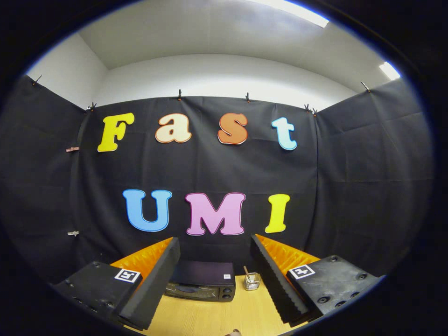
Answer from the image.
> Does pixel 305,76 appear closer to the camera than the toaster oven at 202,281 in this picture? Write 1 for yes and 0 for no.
0
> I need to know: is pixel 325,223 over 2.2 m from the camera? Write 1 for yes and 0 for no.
0
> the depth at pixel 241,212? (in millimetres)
Maybe 924 mm.
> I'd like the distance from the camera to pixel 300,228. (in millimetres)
It's roughly 978 mm from the lens.
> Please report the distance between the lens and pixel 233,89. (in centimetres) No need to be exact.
I'd estimate 111 cm.
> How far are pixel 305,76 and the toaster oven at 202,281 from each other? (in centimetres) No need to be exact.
Straight line: 242 cm.
